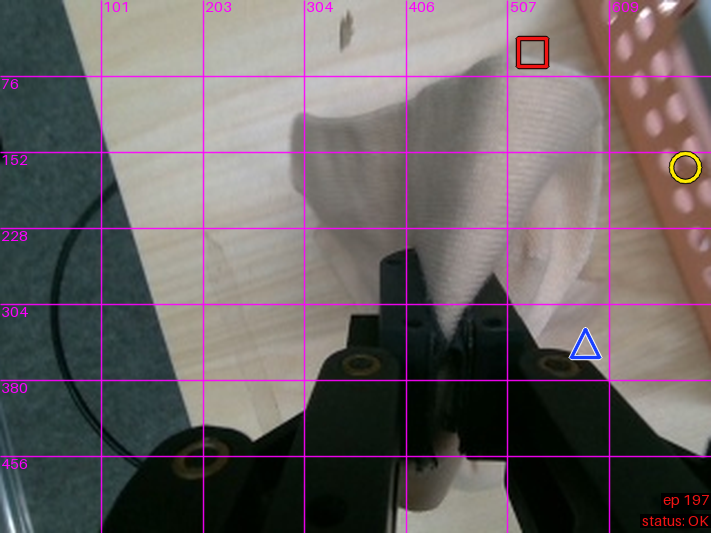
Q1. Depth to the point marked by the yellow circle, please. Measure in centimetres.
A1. Roughly 15.7 cm.

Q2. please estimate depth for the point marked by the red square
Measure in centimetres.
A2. Roughly 19.5 cm.

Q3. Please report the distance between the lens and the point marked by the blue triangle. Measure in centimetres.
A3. Roughly 18.9 cm.

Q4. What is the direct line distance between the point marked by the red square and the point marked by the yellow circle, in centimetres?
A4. Roughly 7.8 cm.

